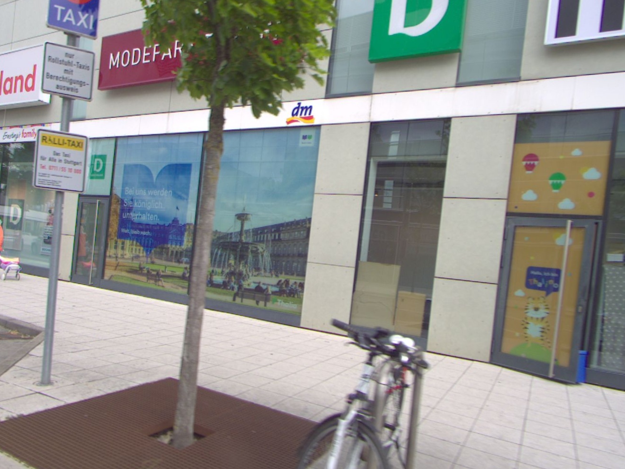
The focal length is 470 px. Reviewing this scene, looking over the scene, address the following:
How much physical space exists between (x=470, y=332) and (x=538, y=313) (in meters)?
0.98

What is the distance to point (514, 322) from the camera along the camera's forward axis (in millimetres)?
7085

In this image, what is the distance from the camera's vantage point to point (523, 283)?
7084 mm

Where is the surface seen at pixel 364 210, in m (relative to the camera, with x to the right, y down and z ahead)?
(0.91, -0.40, 8.47)

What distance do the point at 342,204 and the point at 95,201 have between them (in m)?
6.76

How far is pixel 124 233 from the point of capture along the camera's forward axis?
11.1 metres

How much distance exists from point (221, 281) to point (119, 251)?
10.8 ft

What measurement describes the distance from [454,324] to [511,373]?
1.04m

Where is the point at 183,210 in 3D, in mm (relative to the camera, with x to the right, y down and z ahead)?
(-2875, -512, 10288)

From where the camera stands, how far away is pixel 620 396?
243 inches

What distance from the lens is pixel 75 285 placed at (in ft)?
37.7

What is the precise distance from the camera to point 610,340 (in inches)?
279

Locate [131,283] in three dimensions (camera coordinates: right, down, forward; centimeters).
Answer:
(-434, 111, 1088)

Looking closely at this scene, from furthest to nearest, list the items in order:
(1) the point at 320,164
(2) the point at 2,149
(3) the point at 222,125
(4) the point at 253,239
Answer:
(2) the point at 2,149 > (4) the point at 253,239 > (1) the point at 320,164 > (3) the point at 222,125

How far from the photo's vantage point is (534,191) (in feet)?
23.7

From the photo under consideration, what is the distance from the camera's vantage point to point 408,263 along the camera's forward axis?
1078cm

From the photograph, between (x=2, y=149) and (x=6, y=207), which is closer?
(x=2, y=149)

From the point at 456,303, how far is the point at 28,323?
21.8ft

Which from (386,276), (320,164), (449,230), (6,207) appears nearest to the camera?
(449,230)

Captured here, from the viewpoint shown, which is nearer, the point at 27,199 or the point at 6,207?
the point at 6,207

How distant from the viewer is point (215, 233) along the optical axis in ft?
11.3

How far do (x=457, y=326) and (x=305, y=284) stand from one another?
272cm
